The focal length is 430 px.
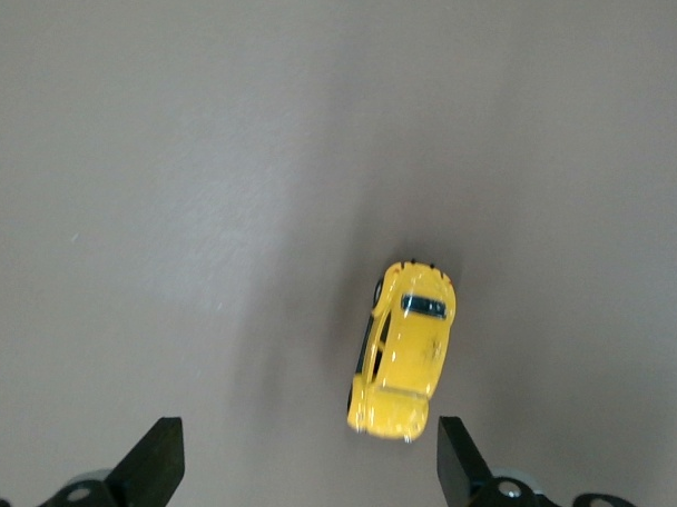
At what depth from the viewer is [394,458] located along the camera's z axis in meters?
0.274

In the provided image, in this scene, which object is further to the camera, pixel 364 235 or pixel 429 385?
pixel 364 235

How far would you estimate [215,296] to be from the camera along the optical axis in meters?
0.259

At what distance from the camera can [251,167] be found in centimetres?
25.6

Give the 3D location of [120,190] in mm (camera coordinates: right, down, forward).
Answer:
(-127, -37, 251)

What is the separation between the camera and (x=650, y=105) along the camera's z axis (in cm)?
26.9

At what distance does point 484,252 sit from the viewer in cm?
26.9

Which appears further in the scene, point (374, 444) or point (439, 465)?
point (374, 444)

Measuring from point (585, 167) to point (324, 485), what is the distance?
26.1 cm

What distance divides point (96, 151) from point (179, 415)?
16.5 centimetres

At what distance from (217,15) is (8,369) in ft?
0.797

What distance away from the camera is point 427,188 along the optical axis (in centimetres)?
26.4

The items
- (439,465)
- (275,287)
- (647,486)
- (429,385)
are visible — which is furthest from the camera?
(647,486)

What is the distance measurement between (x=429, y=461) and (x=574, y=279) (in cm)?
15.0

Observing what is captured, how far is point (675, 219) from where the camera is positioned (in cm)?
27.6

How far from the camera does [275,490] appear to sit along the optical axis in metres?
0.270

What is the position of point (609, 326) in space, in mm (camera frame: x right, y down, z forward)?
(176, 48, 278)
